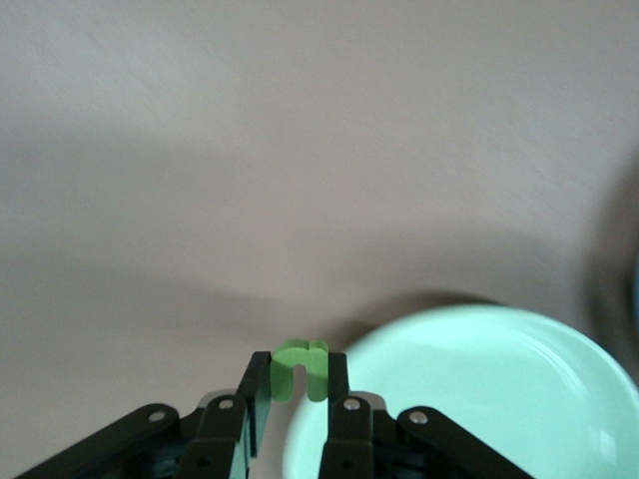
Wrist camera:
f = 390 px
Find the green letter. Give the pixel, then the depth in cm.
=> (301,356), 14.7 centimetres
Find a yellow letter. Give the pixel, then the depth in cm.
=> There isn't a yellow letter in this view.
